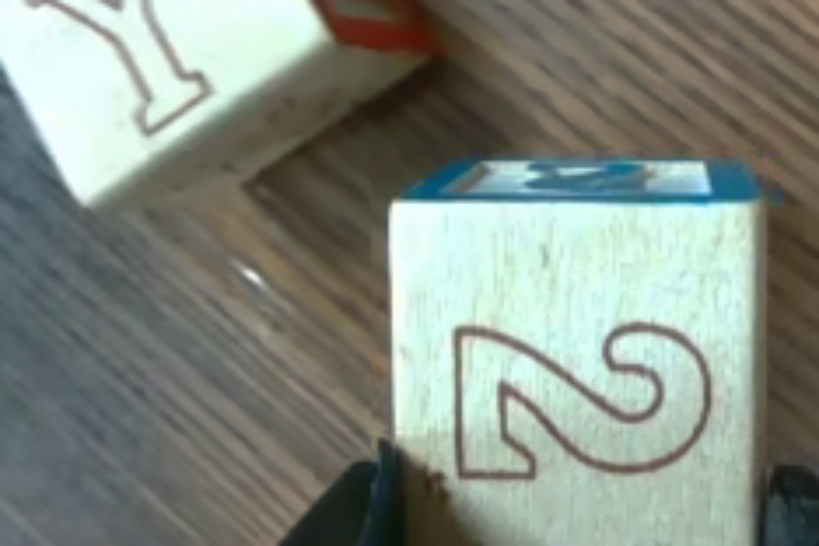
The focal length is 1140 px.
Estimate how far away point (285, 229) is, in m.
0.134
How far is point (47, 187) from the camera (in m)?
0.140
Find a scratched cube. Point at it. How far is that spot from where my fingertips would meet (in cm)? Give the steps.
Where the fingertips would meet: at (581, 522), depth ≈ 9.5 cm
Scratched cube: at (575, 264), depth ≈ 8.8 cm
Ahead = object depth - fingertip depth = 8.8 - 9.5 = -0.7 cm
Right of the fingertips ≈ 0.0 cm
Down from the fingertips ≈ -2.3 cm
Straight-line distance = sqrt(ahead^2 + right^2 + down^2) = sqrt((-0.7)^2 + 0.0^2 + (-2.3)^2) = 2.4 cm
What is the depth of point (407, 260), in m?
0.089
